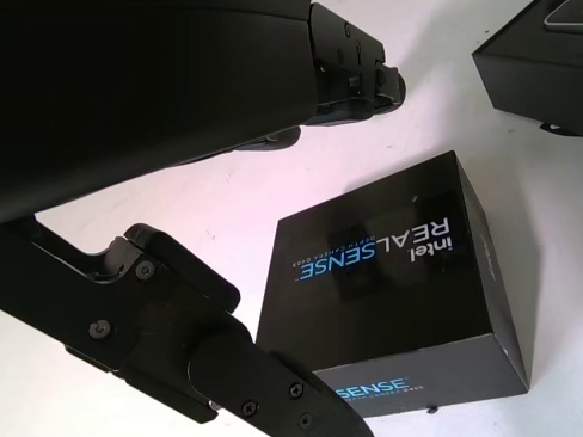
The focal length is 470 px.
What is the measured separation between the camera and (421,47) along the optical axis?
290 millimetres

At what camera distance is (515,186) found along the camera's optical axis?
0.201 m

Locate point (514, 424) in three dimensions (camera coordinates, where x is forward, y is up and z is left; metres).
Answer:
(0.150, -0.066, -0.071)

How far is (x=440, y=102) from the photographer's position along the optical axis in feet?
0.840

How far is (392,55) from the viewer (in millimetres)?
299

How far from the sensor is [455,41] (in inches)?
10.87

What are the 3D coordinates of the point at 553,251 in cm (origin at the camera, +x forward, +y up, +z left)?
(17.6, -1.2, -9.8)

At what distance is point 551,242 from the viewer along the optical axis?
179mm

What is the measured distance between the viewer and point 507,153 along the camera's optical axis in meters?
0.214

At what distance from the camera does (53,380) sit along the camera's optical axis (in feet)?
0.961

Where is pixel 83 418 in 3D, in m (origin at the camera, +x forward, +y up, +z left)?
(0.260, -0.113, 0.118)

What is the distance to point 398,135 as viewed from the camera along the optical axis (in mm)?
258
